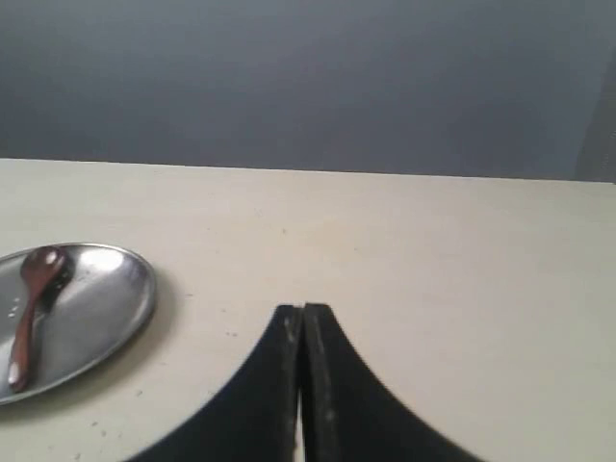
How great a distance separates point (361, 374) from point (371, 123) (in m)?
0.817

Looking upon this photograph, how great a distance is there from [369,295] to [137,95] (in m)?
0.639

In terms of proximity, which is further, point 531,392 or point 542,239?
point 542,239

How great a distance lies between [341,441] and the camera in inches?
2.48

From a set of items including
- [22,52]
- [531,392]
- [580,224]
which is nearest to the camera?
[531,392]

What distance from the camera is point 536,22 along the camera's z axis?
783mm

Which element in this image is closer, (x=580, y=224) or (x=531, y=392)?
(x=531, y=392)

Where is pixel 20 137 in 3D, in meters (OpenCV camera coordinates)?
(-0.564, -0.147, 0.946)

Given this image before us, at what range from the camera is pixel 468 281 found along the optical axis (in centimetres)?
46.6

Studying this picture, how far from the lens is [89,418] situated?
32.6cm

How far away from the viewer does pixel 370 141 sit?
88.7 centimetres

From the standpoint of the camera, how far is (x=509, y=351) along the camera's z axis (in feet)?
1.258

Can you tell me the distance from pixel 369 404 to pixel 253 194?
565mm

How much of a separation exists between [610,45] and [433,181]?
1.354ft

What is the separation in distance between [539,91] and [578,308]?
52.0 centimetres

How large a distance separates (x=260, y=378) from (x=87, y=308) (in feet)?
1.274

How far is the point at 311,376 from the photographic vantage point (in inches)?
3.45

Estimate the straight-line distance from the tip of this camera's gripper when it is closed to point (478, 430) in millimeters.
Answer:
257

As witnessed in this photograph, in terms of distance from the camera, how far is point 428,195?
2.077ft

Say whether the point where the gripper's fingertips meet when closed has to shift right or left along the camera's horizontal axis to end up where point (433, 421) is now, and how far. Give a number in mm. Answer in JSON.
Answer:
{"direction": "right", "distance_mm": 87}

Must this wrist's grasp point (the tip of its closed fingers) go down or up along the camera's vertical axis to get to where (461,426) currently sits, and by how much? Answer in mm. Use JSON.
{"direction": "down", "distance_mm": 113}

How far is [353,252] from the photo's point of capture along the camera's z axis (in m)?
0.510

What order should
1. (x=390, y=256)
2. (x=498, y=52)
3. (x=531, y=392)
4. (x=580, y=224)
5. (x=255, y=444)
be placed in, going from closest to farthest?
(x=255, y=444) < (x=531, y=392) < (x=390, y=256) < (x=580, y=224) < (x=498, y=52)

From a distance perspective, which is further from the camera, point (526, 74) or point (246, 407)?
point (526, 74)

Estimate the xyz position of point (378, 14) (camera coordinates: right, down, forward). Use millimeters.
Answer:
(120, -327, 794)

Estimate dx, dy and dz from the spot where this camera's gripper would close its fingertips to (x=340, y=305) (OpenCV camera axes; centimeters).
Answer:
(3.1, 5.4, 31.1)

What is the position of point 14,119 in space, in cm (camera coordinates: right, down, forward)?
(-56.7, -17.8, 93.1)
